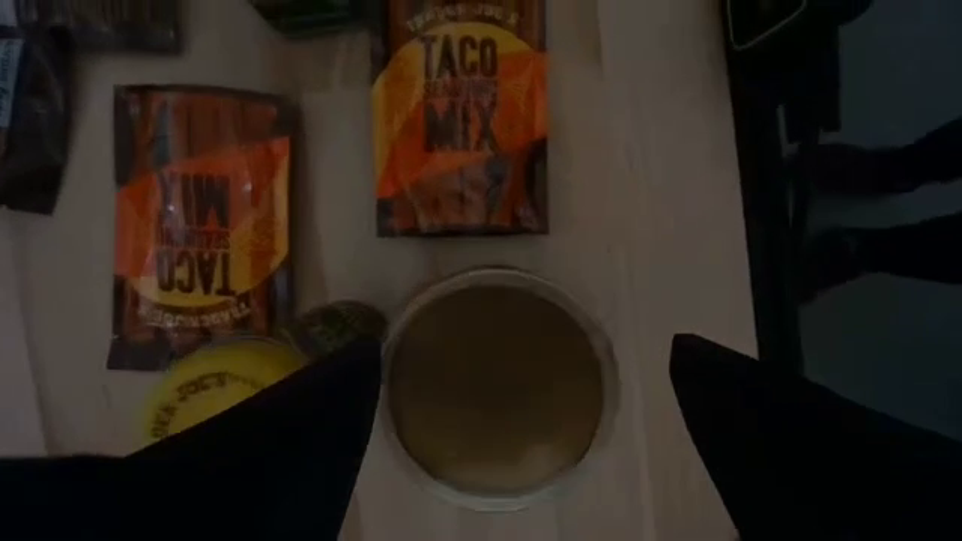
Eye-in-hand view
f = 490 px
The yellow-lidded jar located at 211,398 right or left of gripper?
left
The tan-lidded jar located at 496,383: which way does the yellow-lidded jar located at 211,398 have to move to get there, right or left?
right
Should the gripper move down or up in the image to stay away from the yellow-lidded jar located at 211,398?
up
